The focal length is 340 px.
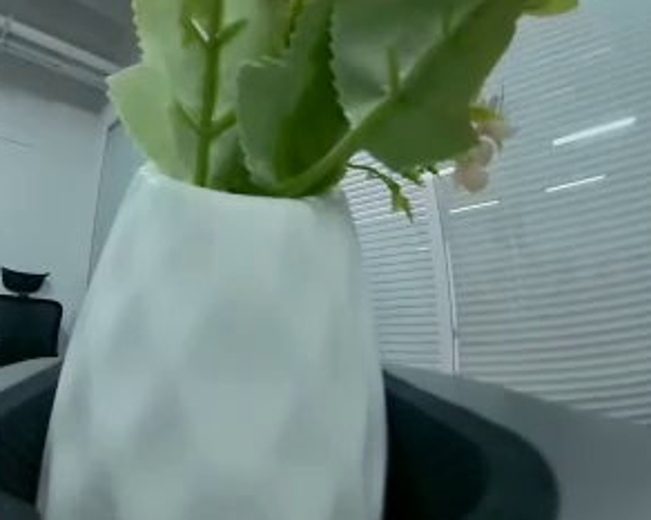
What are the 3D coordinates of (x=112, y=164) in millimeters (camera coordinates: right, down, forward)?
(-1445, -642, 1931)

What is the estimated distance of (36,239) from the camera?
5.714 ft

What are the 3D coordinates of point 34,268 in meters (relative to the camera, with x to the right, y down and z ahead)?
(-1.910, 0.135, 1.721)

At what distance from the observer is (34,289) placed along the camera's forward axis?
170.8 cm

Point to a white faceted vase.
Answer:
(206,465)

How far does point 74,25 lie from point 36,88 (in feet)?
2.143

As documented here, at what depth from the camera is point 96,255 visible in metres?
1.916

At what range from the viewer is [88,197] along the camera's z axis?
6.808 ft

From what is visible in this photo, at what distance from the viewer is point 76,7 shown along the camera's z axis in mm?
1773

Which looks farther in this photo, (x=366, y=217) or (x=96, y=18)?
(x=96, y=18)

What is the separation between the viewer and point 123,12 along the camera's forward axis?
1.915 metres

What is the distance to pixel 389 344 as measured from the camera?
0.894m

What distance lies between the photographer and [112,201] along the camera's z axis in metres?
1.847

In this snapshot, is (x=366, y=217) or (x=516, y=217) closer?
(x=516, y=217)

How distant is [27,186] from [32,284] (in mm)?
714

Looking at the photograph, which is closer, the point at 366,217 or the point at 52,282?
the point at 366,217

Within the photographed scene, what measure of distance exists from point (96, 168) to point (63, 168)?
26.9 cm

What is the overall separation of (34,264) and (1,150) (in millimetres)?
872
